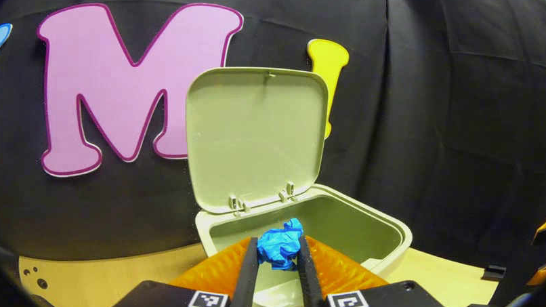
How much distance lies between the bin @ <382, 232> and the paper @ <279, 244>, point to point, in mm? ~178 mm
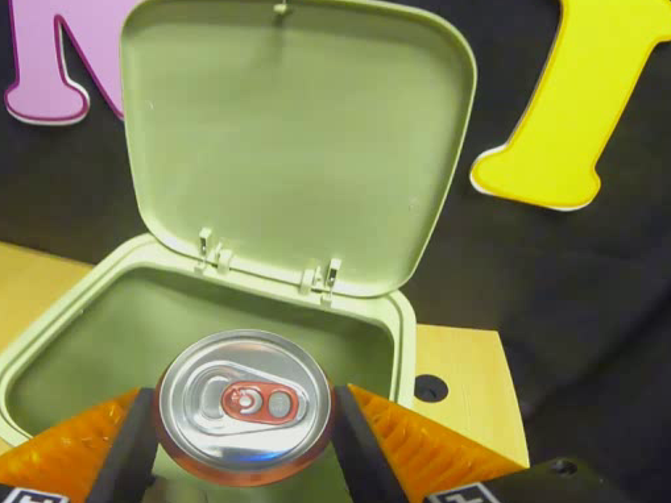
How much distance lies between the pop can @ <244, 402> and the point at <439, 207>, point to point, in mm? ~158 mm
